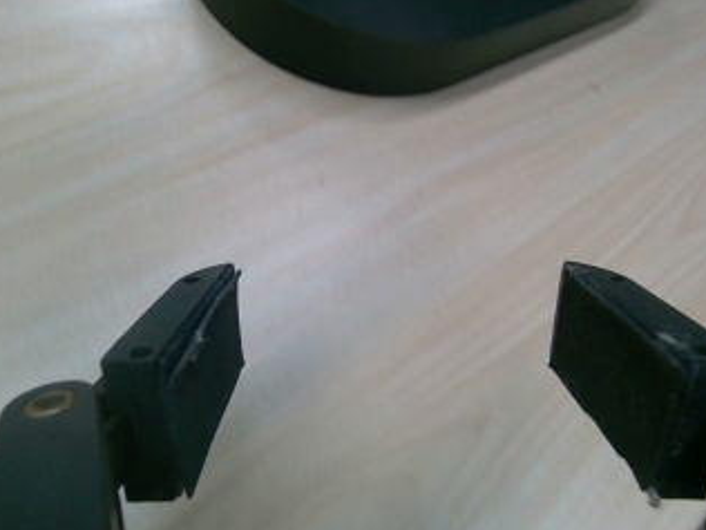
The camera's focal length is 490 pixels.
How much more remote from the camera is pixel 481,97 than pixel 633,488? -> 5.9 cm
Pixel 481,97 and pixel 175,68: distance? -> 12.8 cm
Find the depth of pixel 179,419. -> 7.0 cm
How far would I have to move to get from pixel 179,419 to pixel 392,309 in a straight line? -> 9.7 cm
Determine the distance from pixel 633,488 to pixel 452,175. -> 12.4 cm
